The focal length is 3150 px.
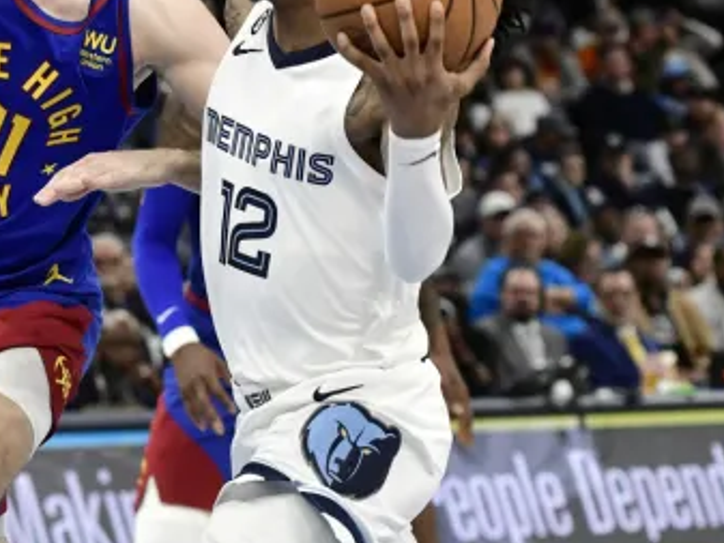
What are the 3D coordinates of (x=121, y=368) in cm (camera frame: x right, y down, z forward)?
(-117, 47, 1532)

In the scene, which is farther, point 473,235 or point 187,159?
point 473,235

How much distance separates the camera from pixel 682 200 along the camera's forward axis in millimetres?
21537

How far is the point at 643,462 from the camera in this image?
614 inches

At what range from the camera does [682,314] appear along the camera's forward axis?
18725 mm

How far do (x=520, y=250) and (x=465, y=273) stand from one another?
162 cm

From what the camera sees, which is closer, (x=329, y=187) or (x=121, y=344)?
(x=329, y=187)

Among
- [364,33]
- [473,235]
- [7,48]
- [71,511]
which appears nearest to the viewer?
[364,33]

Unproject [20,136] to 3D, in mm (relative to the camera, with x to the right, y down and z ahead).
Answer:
(-714, -284, 6564)

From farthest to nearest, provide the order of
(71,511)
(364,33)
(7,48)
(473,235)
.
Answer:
(473,235)
(71,511)
(7,48)
(364,33)

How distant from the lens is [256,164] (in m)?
6.00

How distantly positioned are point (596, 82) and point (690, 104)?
2.64ft

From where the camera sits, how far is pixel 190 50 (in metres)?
6.65

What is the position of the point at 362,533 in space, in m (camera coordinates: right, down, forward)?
(0.00, 0.48, 5.76)

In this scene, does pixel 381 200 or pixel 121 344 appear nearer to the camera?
pixel 381 200

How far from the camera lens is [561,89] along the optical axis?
23.1m

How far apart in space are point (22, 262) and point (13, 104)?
342 mm

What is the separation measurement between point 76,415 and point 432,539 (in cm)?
537

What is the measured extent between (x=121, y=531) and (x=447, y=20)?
28.3ft

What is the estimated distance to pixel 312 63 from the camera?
6.02 m

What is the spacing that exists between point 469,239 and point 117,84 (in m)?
12.3

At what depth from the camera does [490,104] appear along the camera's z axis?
21928mm

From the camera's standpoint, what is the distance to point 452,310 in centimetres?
1686
